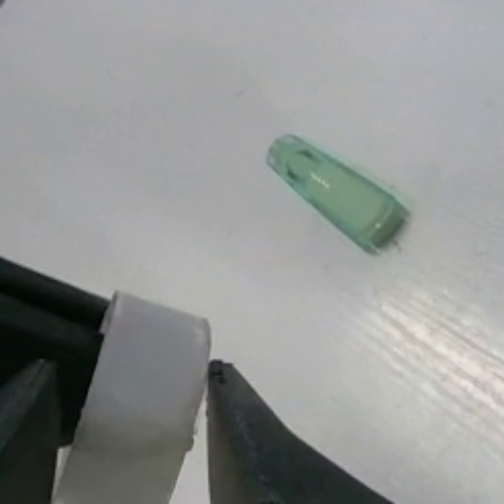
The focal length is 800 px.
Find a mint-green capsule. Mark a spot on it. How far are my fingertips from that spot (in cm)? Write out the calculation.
Where the fingertips would meet: pixel (129, 382), depth ≈ 14.9 cm
Mint-green capsule: pixel (343, 194), depth ≈ 37.5 cm
Forward = object depth - fingertip depth = 37.5 - 14.9 = 22.6 cm
Right of the fingertips ≈ 9.1 cm
Down from the fingertips ≈ -5.9 cm
Straight-line distance = √(forward² + right² + down²) = √(22.6² + 9.1² + (-5.9)²) = 25.1 cm
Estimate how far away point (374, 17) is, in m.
0.416
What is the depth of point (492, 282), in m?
0.329
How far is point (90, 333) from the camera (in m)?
0.171
